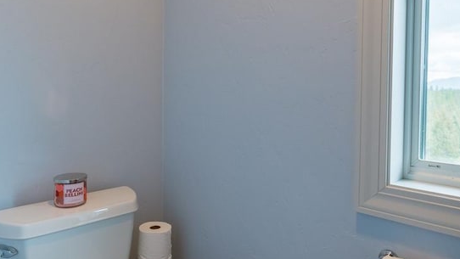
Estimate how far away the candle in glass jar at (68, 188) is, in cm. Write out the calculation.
Opposite edges: (70, 172), (70, 208)
Real size ≈ 11.1 cm
Apparent size = 208 − 172 = 36 px
Focal length ≈ 380 px
Depth = focal length × real size / apparent size = 380 × 11.1 / 36 = 117.2 cm
